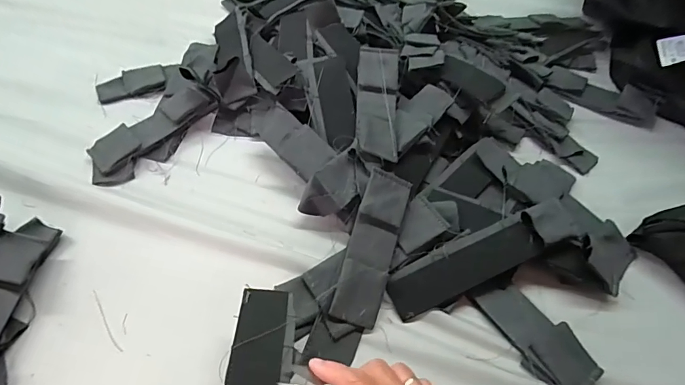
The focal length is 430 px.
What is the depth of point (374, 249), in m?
0.404
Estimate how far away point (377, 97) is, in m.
0.461
